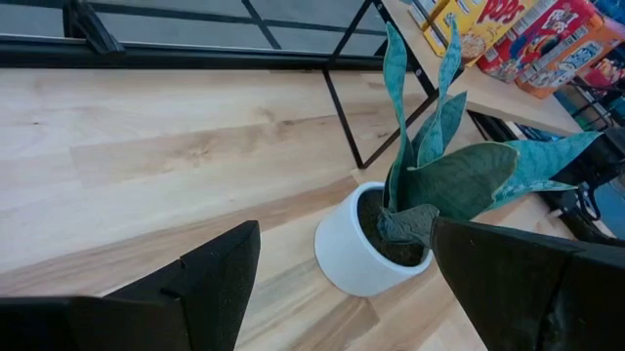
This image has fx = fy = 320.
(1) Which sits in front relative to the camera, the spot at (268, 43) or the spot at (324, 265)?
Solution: The spot at (324, 265)
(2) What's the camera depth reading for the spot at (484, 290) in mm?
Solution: 77 mm
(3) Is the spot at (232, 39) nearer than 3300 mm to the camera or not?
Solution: Yes
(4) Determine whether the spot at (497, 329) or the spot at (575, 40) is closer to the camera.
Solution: The spot at (497, 329)
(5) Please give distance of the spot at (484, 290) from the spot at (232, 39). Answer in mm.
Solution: 2064 mm
